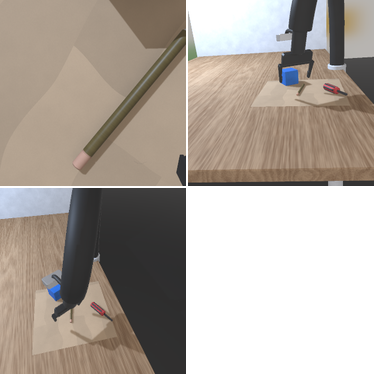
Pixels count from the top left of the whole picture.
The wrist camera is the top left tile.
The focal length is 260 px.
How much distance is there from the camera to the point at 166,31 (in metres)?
0.184

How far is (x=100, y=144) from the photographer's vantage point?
0.181 m

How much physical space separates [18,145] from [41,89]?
0.044 m

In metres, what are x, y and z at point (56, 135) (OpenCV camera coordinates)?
(-0.026, 0.030, 0.187)

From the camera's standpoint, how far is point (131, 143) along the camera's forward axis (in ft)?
0.622

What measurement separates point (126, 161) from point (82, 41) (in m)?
0.092

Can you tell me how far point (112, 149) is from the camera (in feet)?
0.621

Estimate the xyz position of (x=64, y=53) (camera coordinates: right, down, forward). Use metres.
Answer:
(-0.020, -0.028, 0.182)

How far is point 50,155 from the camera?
0.188m

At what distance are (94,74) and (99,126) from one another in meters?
0.037

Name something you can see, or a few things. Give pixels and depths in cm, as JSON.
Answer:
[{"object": "pen", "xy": [134, 96], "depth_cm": 17.8}]

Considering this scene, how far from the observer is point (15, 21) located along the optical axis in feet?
0.587

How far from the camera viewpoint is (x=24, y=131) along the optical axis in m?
0.186

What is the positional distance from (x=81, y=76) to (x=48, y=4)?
2.13 inches

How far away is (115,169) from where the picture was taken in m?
0.191
